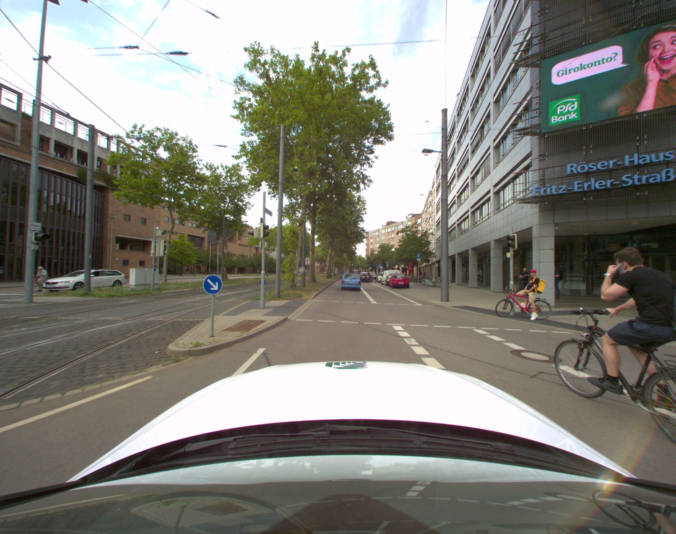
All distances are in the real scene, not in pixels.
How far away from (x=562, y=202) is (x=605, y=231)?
5.98 m

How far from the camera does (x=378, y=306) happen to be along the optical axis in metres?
11.5

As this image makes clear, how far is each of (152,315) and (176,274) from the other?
60786mm

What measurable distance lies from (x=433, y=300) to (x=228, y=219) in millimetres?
29515

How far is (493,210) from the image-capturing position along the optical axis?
18.0m

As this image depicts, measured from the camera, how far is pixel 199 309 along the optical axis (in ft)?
34.5

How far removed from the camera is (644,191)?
1032 centimetres

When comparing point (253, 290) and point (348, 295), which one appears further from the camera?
point (253, 290)

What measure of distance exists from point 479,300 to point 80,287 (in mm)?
25087

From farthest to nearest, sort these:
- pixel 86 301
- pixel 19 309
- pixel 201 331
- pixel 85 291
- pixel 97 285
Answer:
pixel 97 285 > pixel 85 291 > pixel 86 301 > pixel 19 309 > pixel 201 331

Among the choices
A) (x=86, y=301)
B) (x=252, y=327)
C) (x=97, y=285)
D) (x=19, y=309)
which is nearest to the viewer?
(x=252, y=327)

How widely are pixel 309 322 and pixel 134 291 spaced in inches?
603

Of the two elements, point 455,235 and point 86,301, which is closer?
point 86,301

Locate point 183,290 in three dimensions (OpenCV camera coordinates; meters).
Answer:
(-12.44, 1.90, 19.81)

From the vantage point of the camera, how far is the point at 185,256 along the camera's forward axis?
62266 mm

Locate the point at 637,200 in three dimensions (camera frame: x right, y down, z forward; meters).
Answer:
(12.20, -2.64, 10.46)

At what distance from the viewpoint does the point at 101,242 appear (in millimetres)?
34681

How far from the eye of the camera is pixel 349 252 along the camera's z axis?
7829 cm

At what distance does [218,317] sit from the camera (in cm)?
779

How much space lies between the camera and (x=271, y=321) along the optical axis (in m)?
7.08

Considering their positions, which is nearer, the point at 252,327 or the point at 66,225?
the point at 252,327

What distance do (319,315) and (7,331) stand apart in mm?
8063

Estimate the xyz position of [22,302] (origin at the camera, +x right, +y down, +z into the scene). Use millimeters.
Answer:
(-14778, 1666, 11684)
